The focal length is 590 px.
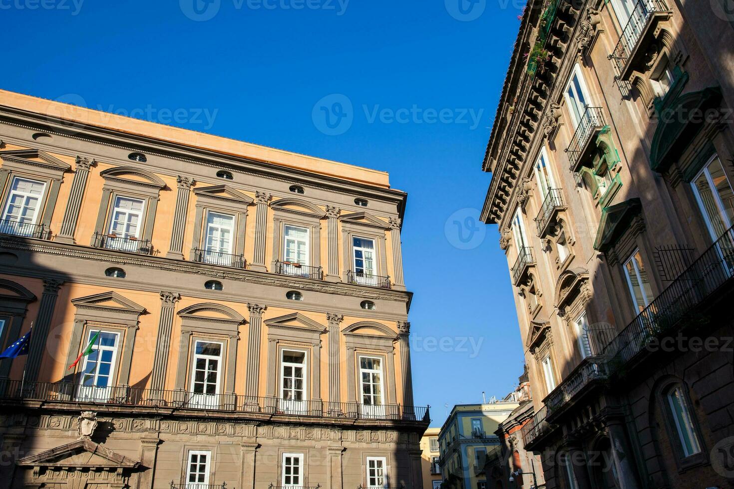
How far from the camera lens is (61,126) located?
25594mm

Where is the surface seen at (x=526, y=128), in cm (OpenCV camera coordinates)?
(661, -483, 2436)

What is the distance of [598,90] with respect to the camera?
18.4 m

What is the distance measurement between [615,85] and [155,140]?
19.5m

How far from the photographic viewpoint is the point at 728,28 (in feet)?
39.8

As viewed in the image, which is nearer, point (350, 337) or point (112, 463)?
point (112, 463)

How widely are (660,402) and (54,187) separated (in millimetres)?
23377

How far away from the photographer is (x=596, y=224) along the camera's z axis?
1905 cm

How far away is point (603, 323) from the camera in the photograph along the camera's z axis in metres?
18.3

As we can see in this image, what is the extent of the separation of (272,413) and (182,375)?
3767 mm

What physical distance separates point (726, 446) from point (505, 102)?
1671 cm

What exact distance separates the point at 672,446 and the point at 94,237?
70.5ft

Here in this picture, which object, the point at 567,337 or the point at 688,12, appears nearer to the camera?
the point at 688,12

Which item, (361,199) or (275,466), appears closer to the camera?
(275,466)

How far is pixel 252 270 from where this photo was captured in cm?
2559

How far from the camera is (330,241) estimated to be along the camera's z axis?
28.0 meters

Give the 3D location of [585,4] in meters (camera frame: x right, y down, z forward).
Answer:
(6.98, -7.68, 18.72)

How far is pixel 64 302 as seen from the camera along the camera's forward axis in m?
22.2

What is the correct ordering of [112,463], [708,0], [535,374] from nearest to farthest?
[708,0]
[112,463]
[535,374]

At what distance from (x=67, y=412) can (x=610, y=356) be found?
17798mm

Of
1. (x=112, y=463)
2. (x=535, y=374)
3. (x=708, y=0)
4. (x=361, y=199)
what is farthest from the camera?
(x=361, y=199)

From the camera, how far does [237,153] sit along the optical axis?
29578mm

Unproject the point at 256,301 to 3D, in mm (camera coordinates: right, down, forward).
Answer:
(-4717, 2449, 25094)
